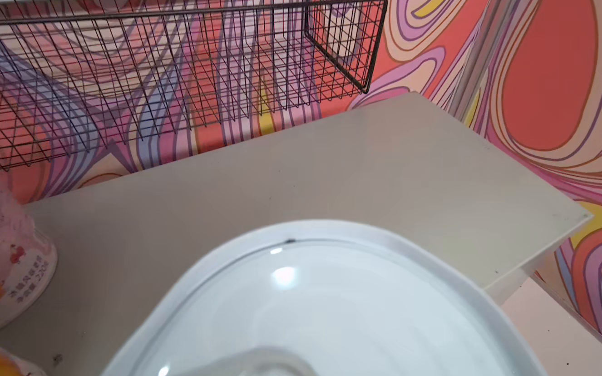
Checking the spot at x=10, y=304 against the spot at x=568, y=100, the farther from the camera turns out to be the spot at x=568, y=100.
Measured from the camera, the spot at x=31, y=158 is 40.6 centimetres away.
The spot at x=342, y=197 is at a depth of 24.1 centimetres.
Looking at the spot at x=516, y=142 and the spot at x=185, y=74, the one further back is the spot at x=516, y=142.
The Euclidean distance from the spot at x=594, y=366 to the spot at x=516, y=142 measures 40.3 centimetres.
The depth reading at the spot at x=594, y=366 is 46.9 centimetres.
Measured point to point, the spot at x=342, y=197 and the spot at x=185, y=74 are 30.9 centimetres apart.
